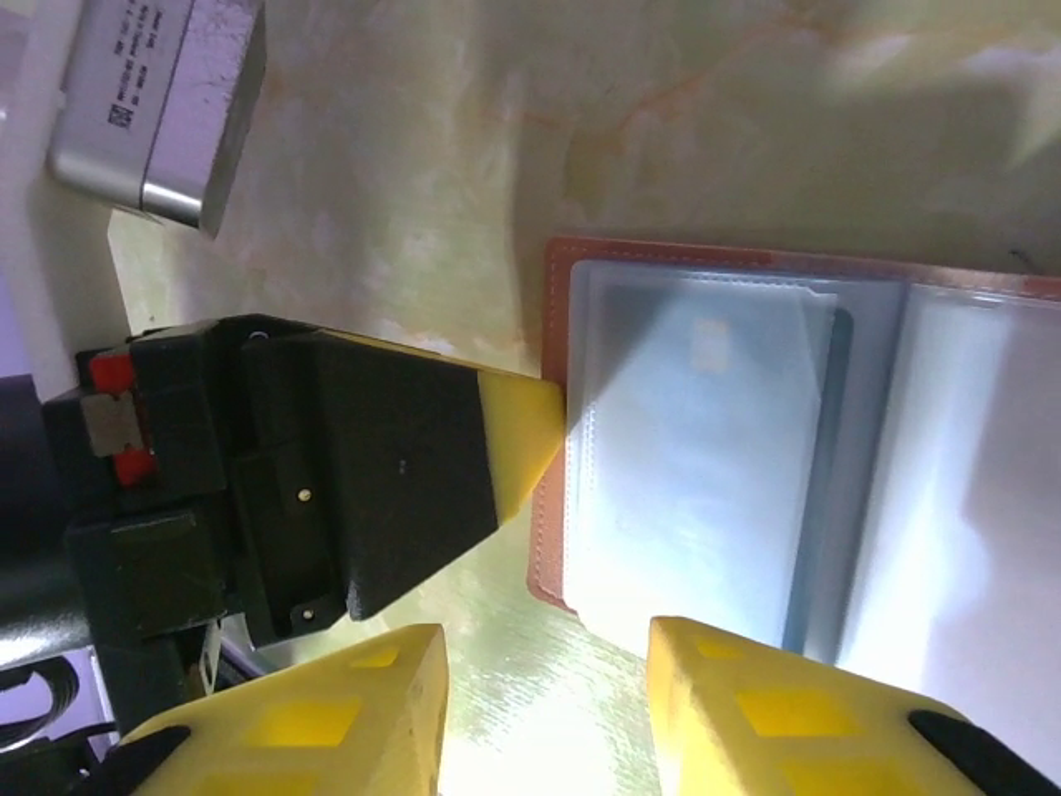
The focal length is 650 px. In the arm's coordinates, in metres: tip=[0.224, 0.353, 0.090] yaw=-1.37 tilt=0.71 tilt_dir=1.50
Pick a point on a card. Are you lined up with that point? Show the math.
Card: at (713, 463)
Spot straight below the gripper: (728, 507)
Error right in the picture ~ -0.003 m
Error up in the picture ~ 0.009 m
Picture right, in the arm's axes = (cos(yaw), sin(yaw)) = (cos(-1.37), sin(-1.37)) = (0.199, -0.980)
Picture up, in the arm's axes = (-sin(yaw), cos(yaw)) = (0.980, 0.199)
Move = error right * picture right + error up * picture up = -0.003 * (0.199, -0.980) + 0.009 * (0.980, 0.199) = (0.008, 0.005) m
New position = tip + move = (0.224, 0.353) + (0.008, 0.005) = (0.232, 0.358) m
Distance to move = sqrt(0.008**2 + 0.005**2) = 0.009 m
Lined up (within 0.02 m)? 0.009 < 0.02, so yes
